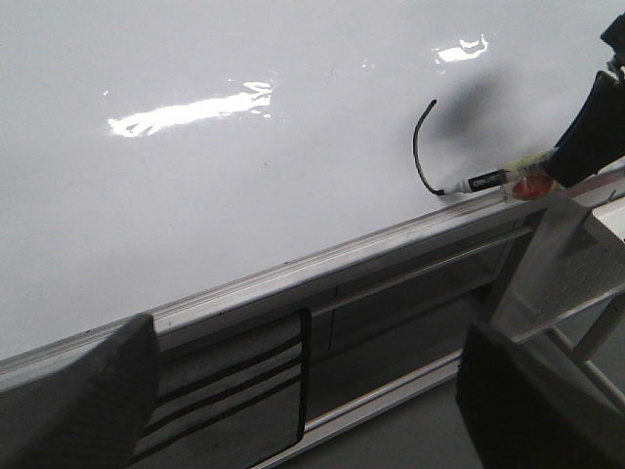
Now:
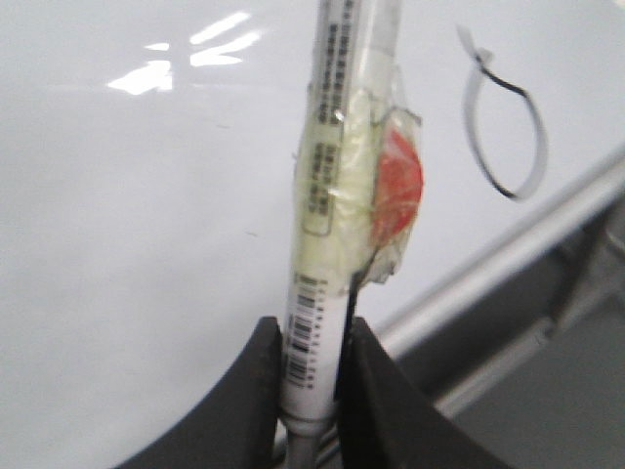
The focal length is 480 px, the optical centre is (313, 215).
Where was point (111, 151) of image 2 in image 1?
[204, 91]
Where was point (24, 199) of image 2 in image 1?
[152, 104]
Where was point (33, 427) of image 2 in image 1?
[118, 242]
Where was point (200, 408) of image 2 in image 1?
on the gripper
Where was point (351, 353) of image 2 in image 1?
on the gripper
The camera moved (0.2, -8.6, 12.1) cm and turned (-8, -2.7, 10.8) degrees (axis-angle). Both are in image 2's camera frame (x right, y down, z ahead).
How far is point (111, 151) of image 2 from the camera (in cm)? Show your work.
In image 1: (204, 91)
Lens distortion: small
With the camera's turn undone = (204, 91) rotated by (8, 2.7, -10.8) degrees = (195, 40)
Parallax in y = 40 - 151 = -111 px
Pixels from centre = 40 - 215 = -175 px
Depth = (focal length * move down - pixels from centre * move ahead) / parallax = (480 * (-8.6) - (-175) * 12.1) / (-111) = (-4128 - (-2117.5)) / (-111) = -2010.5 / (-111) = 18.1 cm
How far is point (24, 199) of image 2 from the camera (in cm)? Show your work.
In image 1: (152, 104)
Lens distortion: small
With the camera's turn undone = (152, 104) rotated by (8, 2.7, -10.8) degrees = (146, 65)
Parallax in y = 65 - 199 = -134 px
Pixels from centre = 65 - 215 = -150 px
Depth = (focal length * move down - pixels from centre * move ahead) / parallax = (480 * (-8.6) - (-150) * 12.1) / (-134) = (-4128 - (-1815)) / (-134) = -2313 / (-134) = 17.3 cm
